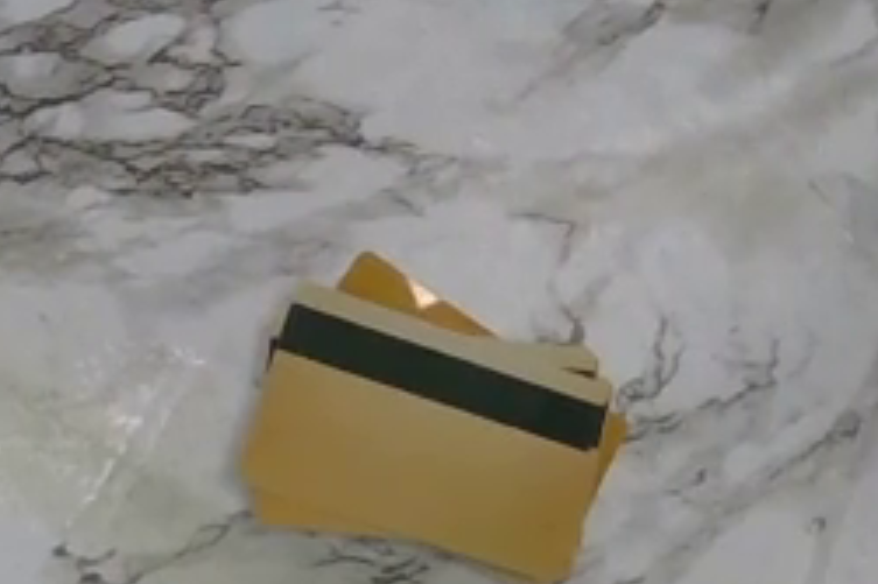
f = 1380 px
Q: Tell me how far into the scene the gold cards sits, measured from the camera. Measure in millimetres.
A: about 352 mm
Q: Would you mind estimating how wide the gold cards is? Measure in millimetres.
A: about 61 mm
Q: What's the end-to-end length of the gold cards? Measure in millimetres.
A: about 95 mm
